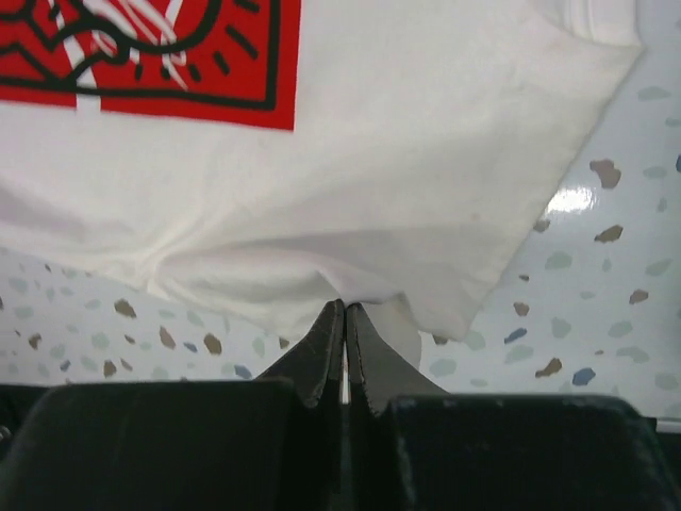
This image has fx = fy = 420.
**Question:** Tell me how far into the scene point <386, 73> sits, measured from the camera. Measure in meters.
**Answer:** approx. 0.232 m

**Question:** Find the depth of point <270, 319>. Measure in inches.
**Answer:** approx. 11.5 in

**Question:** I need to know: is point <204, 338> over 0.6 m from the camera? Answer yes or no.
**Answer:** no

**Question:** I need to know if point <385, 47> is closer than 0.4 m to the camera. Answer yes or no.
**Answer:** yes

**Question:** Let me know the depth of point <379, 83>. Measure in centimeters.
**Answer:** approx. 23.4 cm

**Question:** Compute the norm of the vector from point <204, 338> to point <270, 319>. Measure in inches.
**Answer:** approx. 2.8 in

